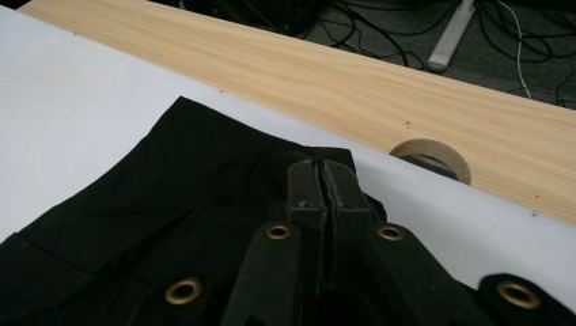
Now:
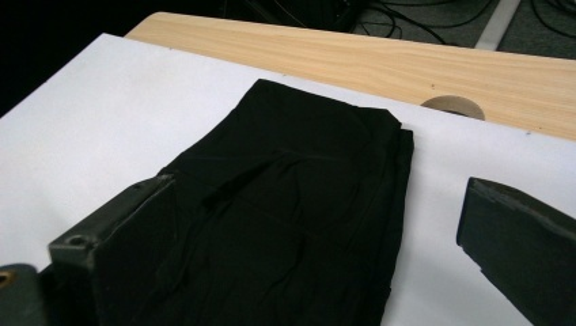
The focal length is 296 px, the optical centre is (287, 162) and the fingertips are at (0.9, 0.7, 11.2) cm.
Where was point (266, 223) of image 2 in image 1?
out of view
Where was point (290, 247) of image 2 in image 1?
out of view
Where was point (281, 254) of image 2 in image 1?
out of view
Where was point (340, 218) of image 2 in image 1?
out of view
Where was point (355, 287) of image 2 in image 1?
out of view
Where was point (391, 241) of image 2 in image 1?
out of view
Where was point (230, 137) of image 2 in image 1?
[131, 184]
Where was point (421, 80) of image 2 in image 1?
[394, 114]
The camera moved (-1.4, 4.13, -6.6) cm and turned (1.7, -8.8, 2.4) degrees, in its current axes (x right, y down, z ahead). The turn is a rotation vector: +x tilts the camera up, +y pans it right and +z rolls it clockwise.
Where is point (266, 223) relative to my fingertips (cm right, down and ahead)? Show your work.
Same point in image 1: out of view, so can't triangulate
Depth ≈ 18.8 cm
Right of the camera = (x - centre x) * depth / focal length = (266 - 287) * 18.8 / 296 = -1.3 cm
Down from the camera = (y - centre y) * depth / focal length = (223 - 162) * 18.8 / 296 = 3.9 cm
From the fingertips = (right, down, depth) - fingertips = (-1.3, 3.9, 18.8) - (0.9, 0.7, 11.2) = (-2.2, 3.2, 7.6) cm
If I closed now, would that point be between the fingertips? no
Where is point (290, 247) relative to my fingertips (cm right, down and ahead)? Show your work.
Same point in image 1: out of view, so can't triangulate
Depth ≈ 17.2 cm
Right of the camera = (x - centre x) * depth / focal length = (290 - 287) * 17.2 / 296 = 0.2 cm
Down from the camera = (y - centre y) * depth / focal length = (247 - 162) * 17.2 / 296 = 4.9 cm
From the fingertips = (right, down, depth) - fingertips = (0.2, 4.9, 17.2) - (0.9, 0.7, 11.2) = (-0.7, 4.2, 6.0) cm
If I closed now, would that point be between the fingertips? no
